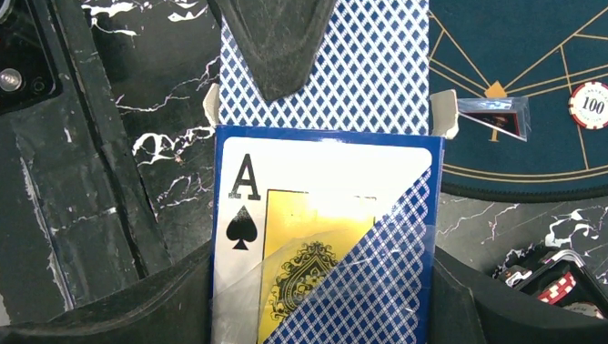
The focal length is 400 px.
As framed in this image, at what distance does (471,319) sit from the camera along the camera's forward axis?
0.249 feet

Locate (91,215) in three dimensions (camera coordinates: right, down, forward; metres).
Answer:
(-0.187, 0.038, 0.354)

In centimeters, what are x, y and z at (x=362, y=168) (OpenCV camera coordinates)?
(1.6, -0.1, 10.9)

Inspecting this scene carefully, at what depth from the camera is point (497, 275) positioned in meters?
0.324

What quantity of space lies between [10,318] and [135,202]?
0.480 ft

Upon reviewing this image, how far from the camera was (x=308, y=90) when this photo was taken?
0.381 feet

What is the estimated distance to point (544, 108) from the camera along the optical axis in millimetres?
326

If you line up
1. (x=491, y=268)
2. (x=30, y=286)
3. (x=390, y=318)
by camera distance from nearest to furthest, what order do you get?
(x=390, y=318) → (x=491, y=268) → (x=30, y=286)

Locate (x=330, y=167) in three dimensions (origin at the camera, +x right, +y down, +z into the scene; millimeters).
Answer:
(8, -1, 111)

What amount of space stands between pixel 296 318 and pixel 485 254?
271mm

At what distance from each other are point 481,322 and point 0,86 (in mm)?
428

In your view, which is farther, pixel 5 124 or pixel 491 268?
pixel 5 124

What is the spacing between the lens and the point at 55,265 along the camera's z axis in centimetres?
34.9

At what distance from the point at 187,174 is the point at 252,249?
9.91 inches

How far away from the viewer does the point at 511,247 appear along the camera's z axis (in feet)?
1.065

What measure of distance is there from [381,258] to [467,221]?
0.832 feet

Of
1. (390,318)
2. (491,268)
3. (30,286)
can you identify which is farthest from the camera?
(30,286)

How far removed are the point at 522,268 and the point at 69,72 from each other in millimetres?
424

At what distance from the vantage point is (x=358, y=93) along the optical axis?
114mm

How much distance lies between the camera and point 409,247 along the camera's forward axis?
0.343ft

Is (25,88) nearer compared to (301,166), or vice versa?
(301,166)

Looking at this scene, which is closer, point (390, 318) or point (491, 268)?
point (390, 318)

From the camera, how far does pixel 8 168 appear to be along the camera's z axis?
1.176ft
